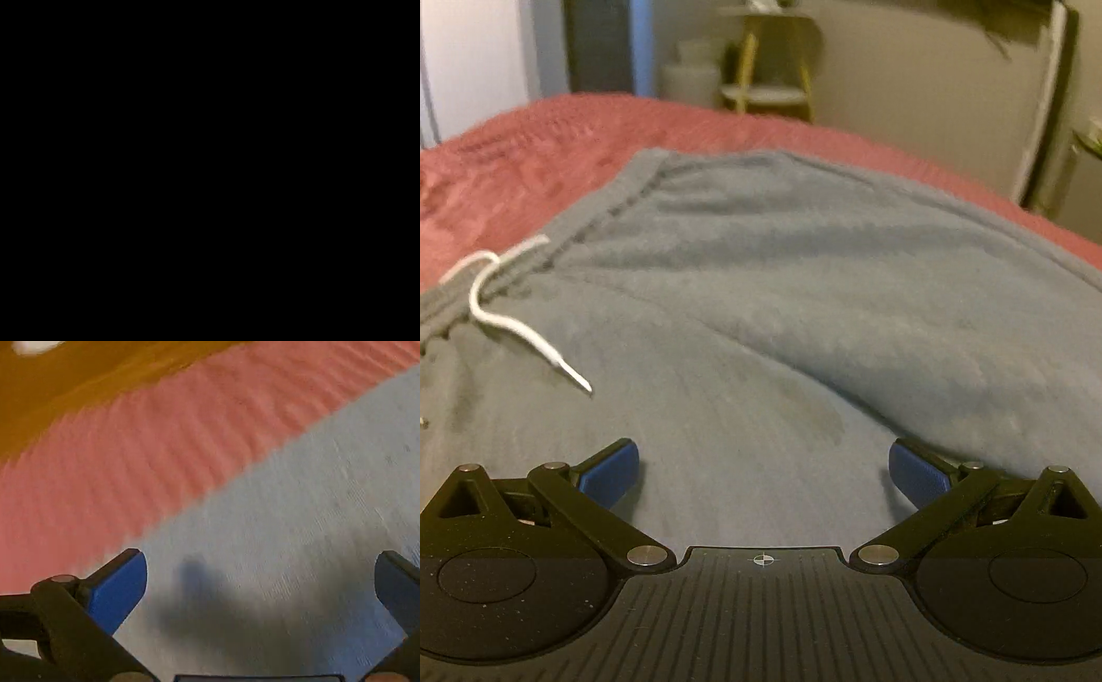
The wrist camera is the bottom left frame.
- What's farther from the viewpoint: pixel [201, 418] or pixel [121, 595]?
= pixel [201, 418]
- How far back from the lens is pixel [378, 431] (m)? Digits only.
= 0.231
- Tell me whether pixel [262, 386] is closer to the camera than pixel [83, 649]. Write 1 for yes and 0 for no.
= 0
